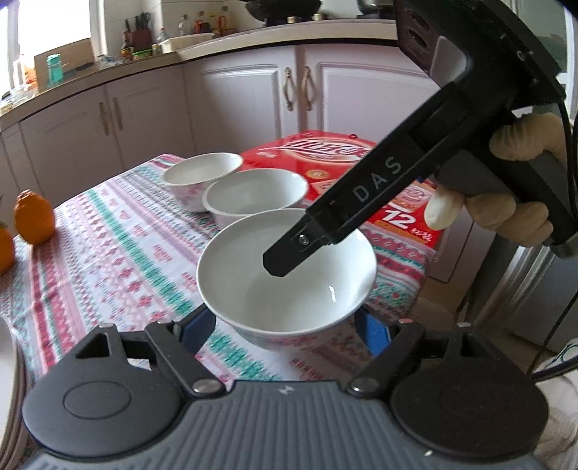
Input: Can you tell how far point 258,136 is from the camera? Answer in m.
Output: 0.926 meters
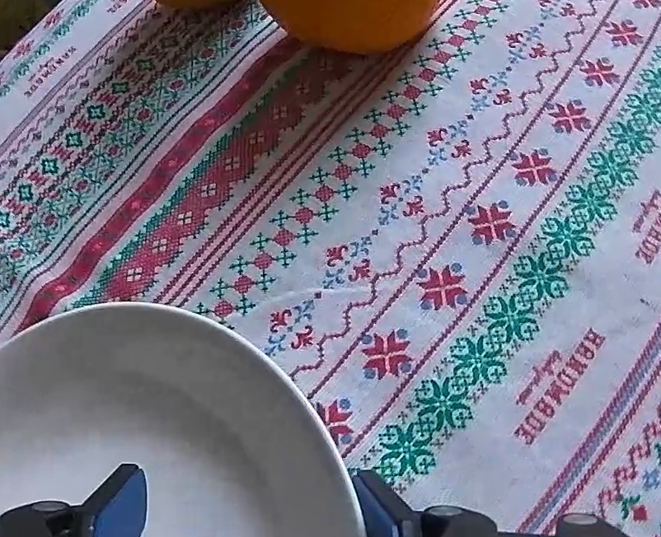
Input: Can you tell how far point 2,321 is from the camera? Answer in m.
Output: 0.240 meters
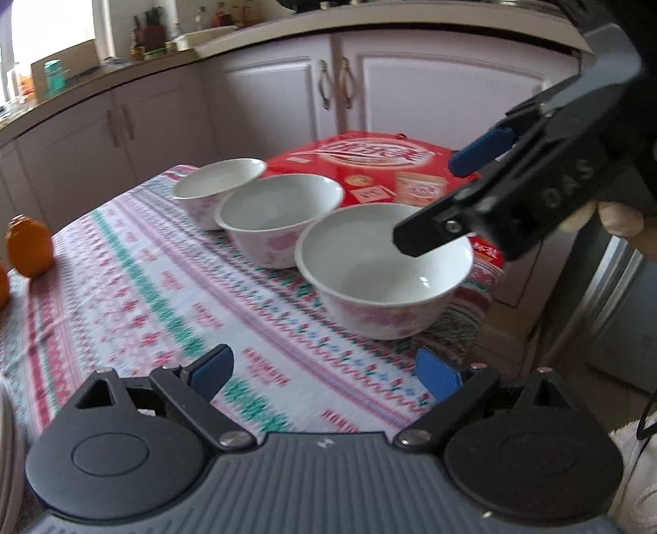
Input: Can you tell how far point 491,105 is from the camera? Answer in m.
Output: 0.493 meters
